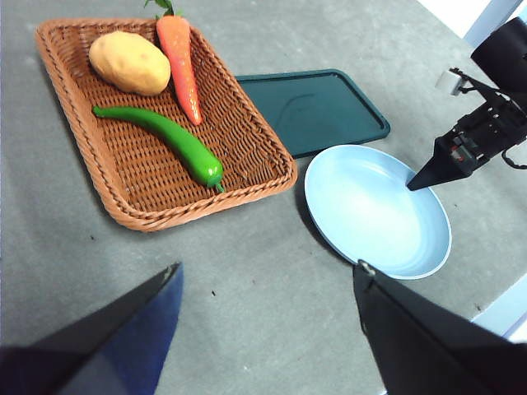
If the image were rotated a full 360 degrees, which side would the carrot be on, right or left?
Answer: left
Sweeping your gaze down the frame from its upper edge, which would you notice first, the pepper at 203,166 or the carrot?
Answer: the carrot
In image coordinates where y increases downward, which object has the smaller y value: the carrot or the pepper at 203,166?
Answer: the carrot
